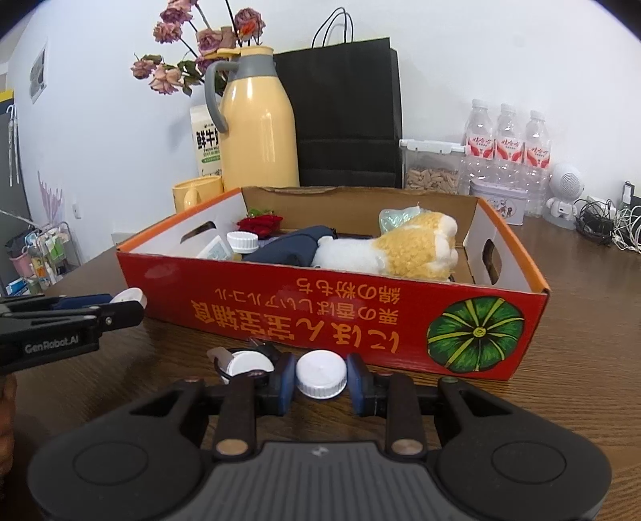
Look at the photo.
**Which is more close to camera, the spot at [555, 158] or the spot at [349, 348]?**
spot at [349, 348]

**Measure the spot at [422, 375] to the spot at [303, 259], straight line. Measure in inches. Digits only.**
4.9

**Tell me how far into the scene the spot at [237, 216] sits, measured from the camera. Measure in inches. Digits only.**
15.6

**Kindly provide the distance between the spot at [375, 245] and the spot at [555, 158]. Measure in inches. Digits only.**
22.7

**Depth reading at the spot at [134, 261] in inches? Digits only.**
8.4

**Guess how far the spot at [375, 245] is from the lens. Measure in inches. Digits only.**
8.5

